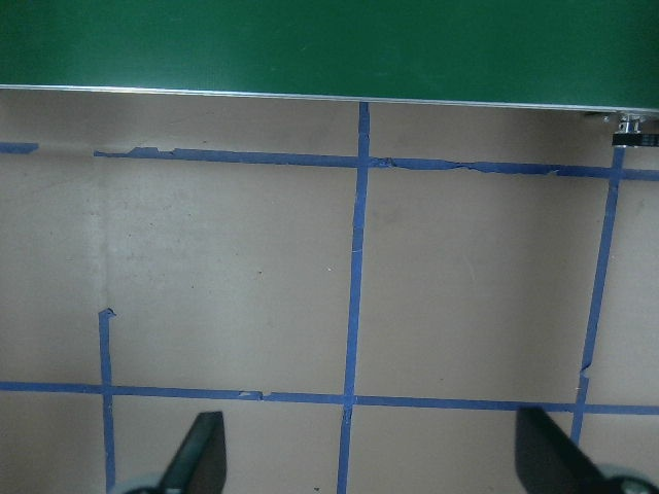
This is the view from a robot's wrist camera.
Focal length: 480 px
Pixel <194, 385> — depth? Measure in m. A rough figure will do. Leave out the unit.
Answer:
0.48
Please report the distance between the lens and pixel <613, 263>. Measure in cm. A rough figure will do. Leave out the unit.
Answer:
46
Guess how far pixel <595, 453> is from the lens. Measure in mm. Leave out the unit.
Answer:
500
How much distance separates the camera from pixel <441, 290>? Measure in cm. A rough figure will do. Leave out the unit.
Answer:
47
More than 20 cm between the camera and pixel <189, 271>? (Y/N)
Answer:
Y
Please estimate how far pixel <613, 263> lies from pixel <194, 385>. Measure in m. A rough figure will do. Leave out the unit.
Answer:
0.43
